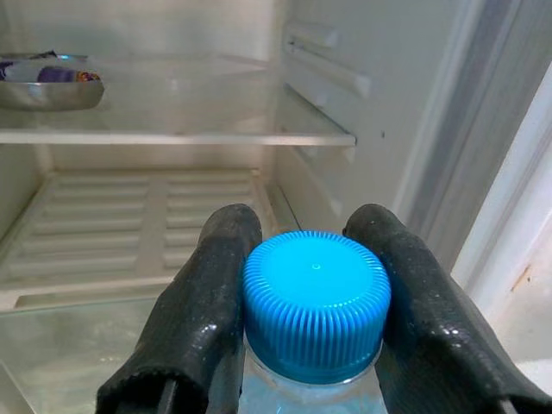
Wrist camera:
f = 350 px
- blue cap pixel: (315,302)
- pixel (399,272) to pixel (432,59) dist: 21.3cm
